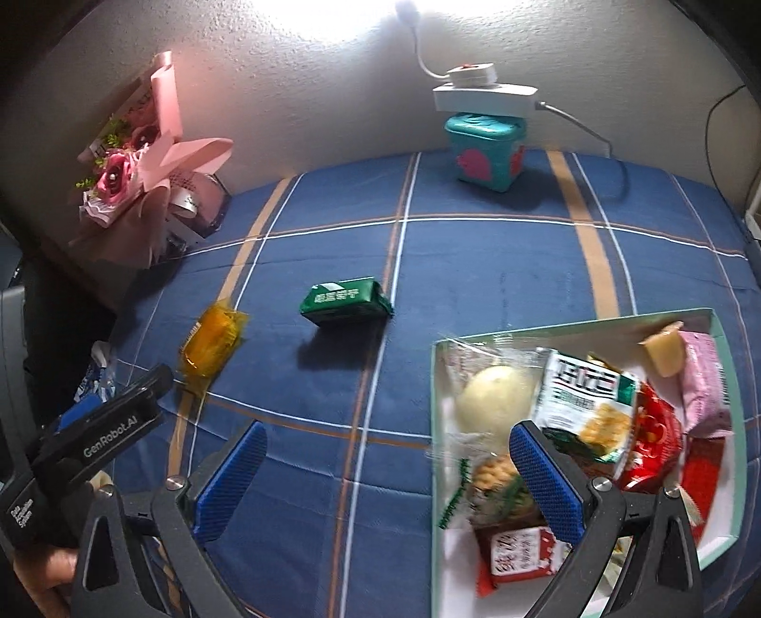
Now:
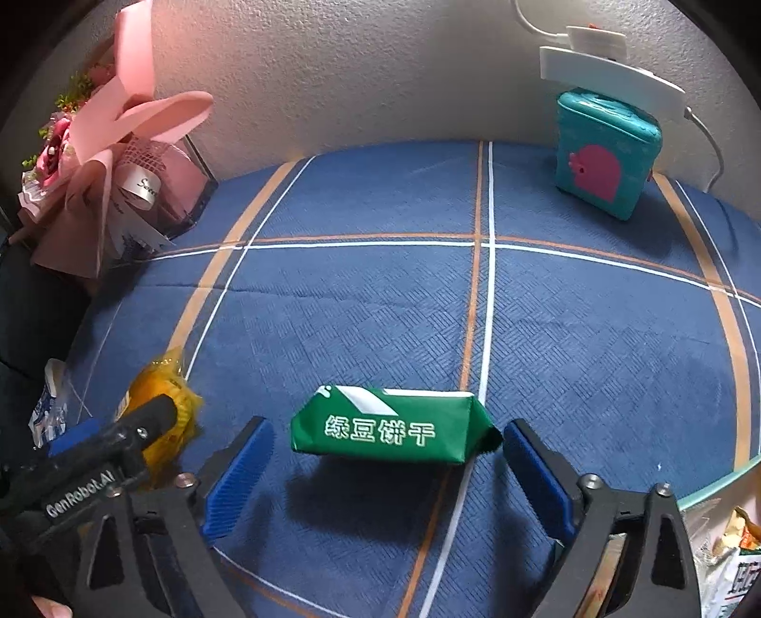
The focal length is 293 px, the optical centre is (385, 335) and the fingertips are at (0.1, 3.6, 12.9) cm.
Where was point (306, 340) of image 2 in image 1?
[303, 280]
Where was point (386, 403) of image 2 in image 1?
[340, 285]
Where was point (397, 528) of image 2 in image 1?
[353, 360]
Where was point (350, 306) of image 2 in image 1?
[327, 261]
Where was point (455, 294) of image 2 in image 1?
[382, 247]
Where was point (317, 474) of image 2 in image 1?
[313, 341]
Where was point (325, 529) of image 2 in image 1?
[317, 369]
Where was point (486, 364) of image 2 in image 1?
[396, 278]
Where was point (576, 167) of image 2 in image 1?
[462, 164]
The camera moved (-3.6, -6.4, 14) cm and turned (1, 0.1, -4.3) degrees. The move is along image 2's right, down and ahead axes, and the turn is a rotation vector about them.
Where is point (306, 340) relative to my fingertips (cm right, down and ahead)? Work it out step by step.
Match in image 1: (303, 280)
Lens distortion: too large to triangulate
Depth ≈ 17.1 cm
Right of the camera ≈ -4.8 cm
Down from the camera ≈ 0.3 cm
From the fingertips = (right, down, depth) − fingertips = (-4.8, 0.3, 17.1) − (0.1, 3.6, 12.9) = (-4.9, -3.3, 4.2) cm
Between the fingers? no
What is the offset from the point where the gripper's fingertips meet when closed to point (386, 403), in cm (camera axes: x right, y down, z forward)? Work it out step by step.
Match in image 1: (340, 285)
Lens distortion: small
Corrected for the turn = (340, 285) rotated by (-1, -0.1, 4.3) degrees = (343, 287)
Disparity in y = 287 − 403 = -116 px
Pixels from centre = 287 − 335 = -48 px
Depth = (focal length × move down − pixels from centre × move ahead) ÷ disparity = (293 × (-6.4) − (-48) × 14) ÷ (-116) = (-1875.2 − (-672)) ÷ (-116) = -1203.2 ÷ (-116) = 10.4 cm
Right of the camera = (x − centre x) × depth ÷ focal length = (386 − 385) × 10.4 ÷ 293 = 0.0 cm
Down from the camera = (y − centre y) × depth ÷ focal length = (403 − 335) × 10.4 ÷ 293 = 2.4 cm
From the fingertips = (right, down, depth) − fingertips = (0.0, 2.4, 10.4) − (0.1, 3.6, 12.9) = (-0.1, -1.2, -2.5) cm
Between the fingers? maybe
